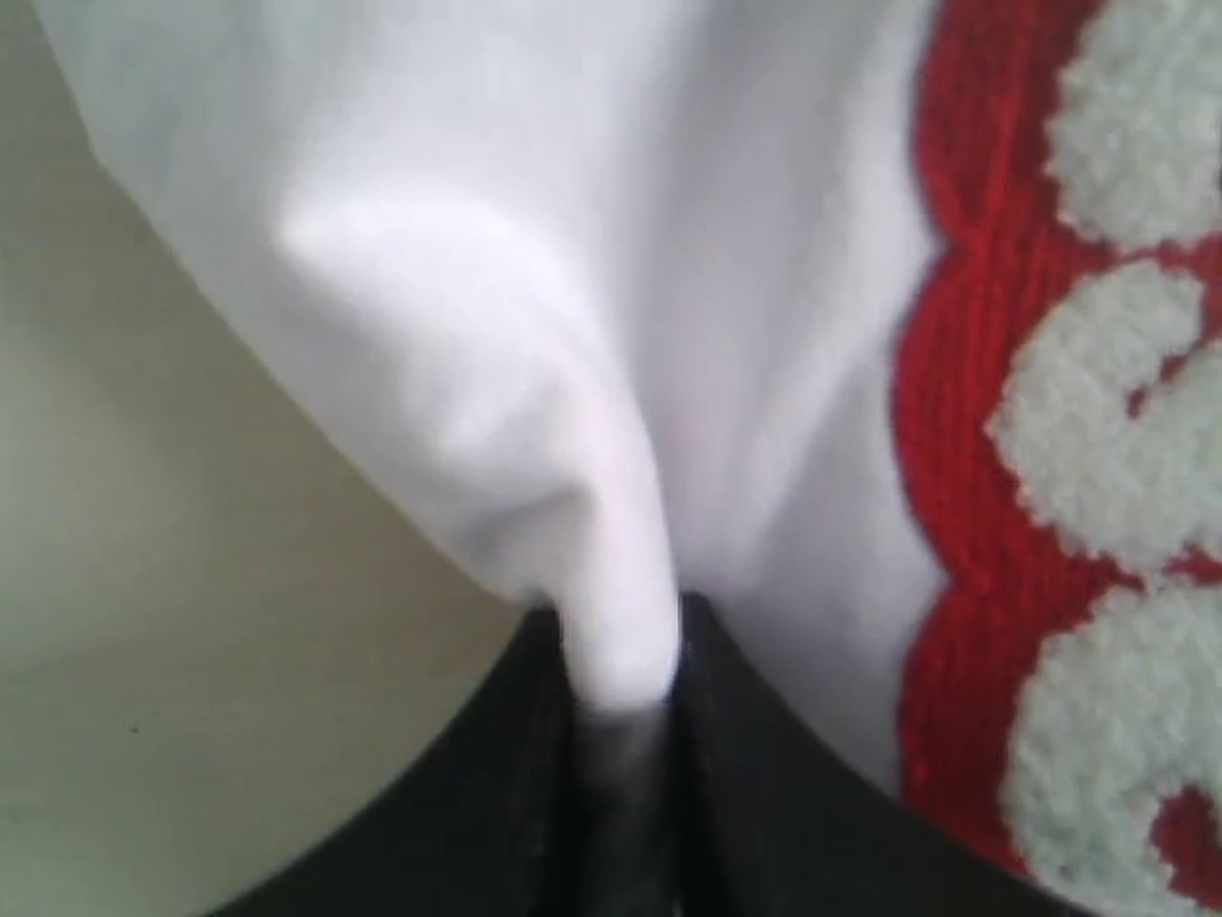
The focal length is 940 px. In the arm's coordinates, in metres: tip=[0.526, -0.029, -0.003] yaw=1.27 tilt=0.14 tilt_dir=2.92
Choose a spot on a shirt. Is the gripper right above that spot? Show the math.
Shirt: pixel (621, 612)
Going straight down, the gripper lands at: (620, 666)
Error right in the picture ~ 0.000 m
Error up in the picture ~ 0.015 m
Picture right, in the arm's axes = (cos(yaw), sin(yaw)) = (cos(1.27), sin(1.27)) = (0.296, 0.955)
Picture up, in the arm's axes = (-sin(yaw), cos(yaw)) = (-0.955, 0.296)
Move = error right * picture right + error up * picture up = 0.000 * (0.296, 0.955) + 0.015 * (-0.955, 0.296) = (-0.014, 0.004) m
Target = tip + move = (0.526, -0.029) + (-0.014, 0.004) = (0.512, -0.025) m
Length of the move = sqrt((-0.014)**2 + 0.004**2) = 0.015 m
Lined up (within 0.02 m)? 0.015 < 0.02, so yes
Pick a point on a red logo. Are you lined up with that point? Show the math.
Red logo: pixel (965, 480)
Going straight down, the gripper lands at: (620, 666)
Error right in the picture ~ 0.040 m
Error up in the picture ~ 0.025 m
Picture right, in the arm's axes = (cos(yaw), sin(yaw)) = (cos(1.27), sin(1.27)) = (0.296, 0.955)
Picture up, in the arm's axes = (-sin(yaw), cos(yaw)) = (-0.955, 0.296)
Move = error right * picture right + error up * picture up = 0.040 * (0.296, 0.955) + 0.025 * (-0.955, 0.296) = (-0.012, 0.046) m
Target = tip + move = (0.526, -0.029) + (-0.012, 0.046) = (0.514, 0.017) m
Length of the move = sqrt((-0.012)**2 + 0.046**2) = 0.048 m
Lined up (within 0.02 m)? 0.048 >= 0.02, so no
